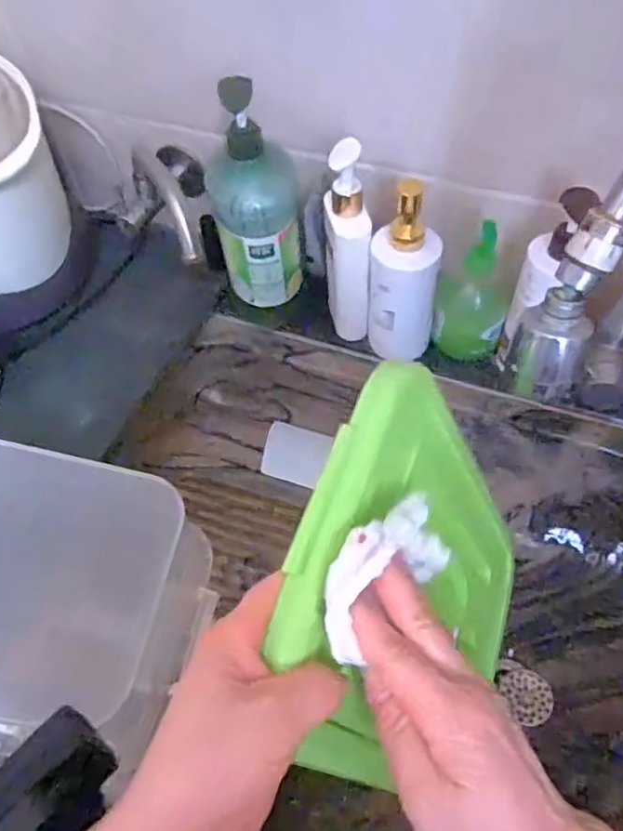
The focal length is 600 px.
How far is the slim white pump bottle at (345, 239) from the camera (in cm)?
66.5
